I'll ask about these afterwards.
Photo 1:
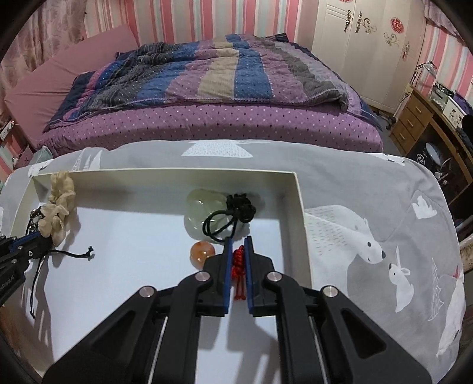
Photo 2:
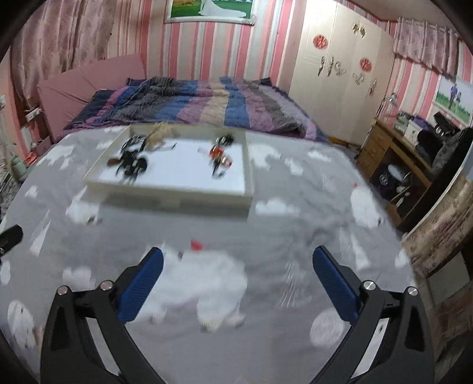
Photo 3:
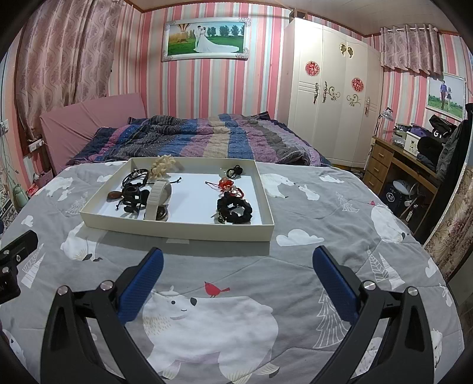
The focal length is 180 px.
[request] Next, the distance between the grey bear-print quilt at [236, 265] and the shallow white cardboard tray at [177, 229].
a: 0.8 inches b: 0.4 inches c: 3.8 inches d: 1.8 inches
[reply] c
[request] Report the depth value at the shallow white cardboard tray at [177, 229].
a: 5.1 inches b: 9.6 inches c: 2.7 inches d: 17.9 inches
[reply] b
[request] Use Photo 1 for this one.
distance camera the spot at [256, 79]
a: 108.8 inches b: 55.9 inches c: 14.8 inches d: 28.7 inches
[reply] d
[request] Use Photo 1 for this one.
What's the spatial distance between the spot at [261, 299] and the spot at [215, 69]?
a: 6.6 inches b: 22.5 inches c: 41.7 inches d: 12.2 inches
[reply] c
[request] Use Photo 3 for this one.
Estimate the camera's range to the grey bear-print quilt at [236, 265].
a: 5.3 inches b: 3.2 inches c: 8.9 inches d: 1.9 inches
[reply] c
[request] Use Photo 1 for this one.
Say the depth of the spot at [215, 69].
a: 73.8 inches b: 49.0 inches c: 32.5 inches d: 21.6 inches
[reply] c
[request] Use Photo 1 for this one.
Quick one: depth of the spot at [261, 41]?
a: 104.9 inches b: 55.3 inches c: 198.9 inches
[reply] b
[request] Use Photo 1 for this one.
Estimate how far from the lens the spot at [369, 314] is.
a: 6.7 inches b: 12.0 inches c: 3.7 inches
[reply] c
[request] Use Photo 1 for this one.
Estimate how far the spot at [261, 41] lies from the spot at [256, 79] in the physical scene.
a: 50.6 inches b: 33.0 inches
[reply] a
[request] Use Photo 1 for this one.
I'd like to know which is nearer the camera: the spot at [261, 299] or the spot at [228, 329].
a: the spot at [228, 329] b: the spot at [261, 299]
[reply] b
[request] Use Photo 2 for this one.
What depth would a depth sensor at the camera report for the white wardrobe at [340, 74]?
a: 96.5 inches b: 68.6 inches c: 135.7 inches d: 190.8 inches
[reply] b
